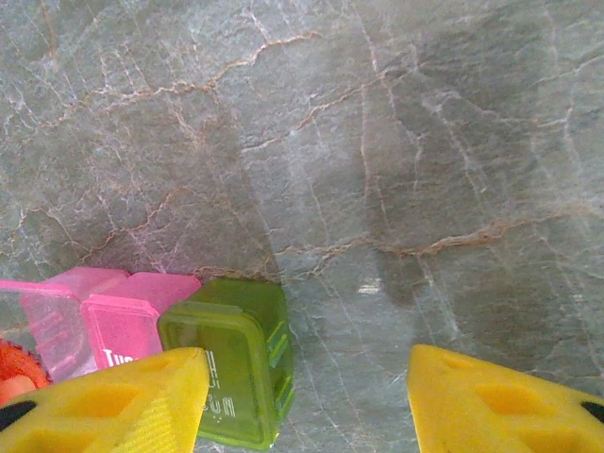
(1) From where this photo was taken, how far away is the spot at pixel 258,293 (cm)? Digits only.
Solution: 10.1
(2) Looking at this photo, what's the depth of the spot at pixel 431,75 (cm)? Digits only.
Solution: 7.7
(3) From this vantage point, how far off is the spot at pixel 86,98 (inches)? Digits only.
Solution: 4.3
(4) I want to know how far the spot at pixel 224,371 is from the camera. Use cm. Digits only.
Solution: 9.2
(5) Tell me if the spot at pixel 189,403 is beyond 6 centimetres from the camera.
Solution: yes
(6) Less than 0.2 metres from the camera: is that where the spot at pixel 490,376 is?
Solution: yes
